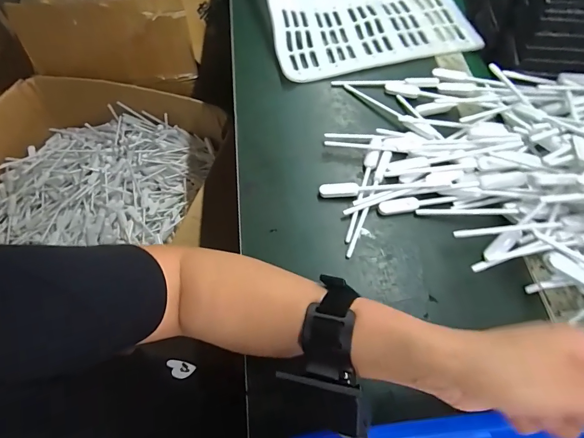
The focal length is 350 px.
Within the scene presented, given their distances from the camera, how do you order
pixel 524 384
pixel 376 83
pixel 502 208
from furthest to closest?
pixel 376 83
pixel 502 208
pixel 524 384

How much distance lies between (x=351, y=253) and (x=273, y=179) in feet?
0.426

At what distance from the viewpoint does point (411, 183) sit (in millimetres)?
413

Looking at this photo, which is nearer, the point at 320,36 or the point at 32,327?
the point at 32,327

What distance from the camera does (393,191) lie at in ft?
1.357

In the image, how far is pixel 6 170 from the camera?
2.472 feet

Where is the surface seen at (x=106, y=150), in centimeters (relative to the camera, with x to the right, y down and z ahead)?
(-43.3, -16.1, 78.2)

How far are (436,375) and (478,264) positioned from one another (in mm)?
149

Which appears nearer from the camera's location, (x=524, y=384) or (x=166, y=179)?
(x=524, y=384)

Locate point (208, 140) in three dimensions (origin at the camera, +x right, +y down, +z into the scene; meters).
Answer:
(-0.197, -0.185, 0.800)

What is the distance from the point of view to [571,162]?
0.368 meters

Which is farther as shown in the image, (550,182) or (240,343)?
(550,182)

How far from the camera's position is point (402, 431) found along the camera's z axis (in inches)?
11.41

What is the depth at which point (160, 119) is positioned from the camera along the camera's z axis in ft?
2.602

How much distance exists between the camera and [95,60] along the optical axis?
731 mm

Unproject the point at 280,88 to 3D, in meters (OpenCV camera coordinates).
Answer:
(-0.017, -0.190, 0.499)

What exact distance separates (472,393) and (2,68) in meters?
1.392

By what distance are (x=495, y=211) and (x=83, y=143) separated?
842 mm

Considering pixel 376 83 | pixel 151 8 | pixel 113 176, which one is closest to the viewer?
pixel 376 83

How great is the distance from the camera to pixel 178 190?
774 mm

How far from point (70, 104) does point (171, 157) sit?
0.273m

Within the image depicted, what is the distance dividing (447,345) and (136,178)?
2.379 feet

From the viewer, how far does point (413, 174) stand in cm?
42.0
